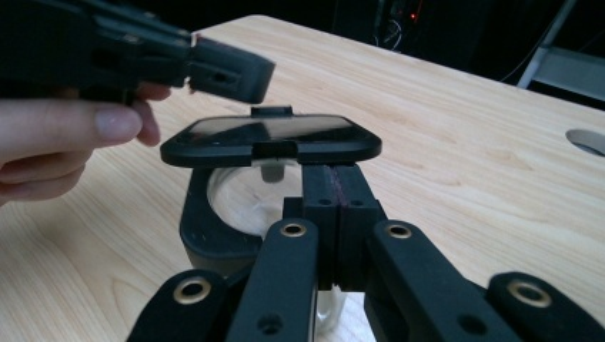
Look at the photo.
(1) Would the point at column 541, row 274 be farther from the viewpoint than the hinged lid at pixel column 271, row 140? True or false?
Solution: True
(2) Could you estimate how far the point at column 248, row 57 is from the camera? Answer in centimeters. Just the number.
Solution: 15.3
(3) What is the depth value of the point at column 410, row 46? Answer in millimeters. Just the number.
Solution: 1679
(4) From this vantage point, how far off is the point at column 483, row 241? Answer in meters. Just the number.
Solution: 0.214
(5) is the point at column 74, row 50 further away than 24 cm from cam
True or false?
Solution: False
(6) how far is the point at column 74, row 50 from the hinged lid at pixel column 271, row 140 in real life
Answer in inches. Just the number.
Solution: 2.9
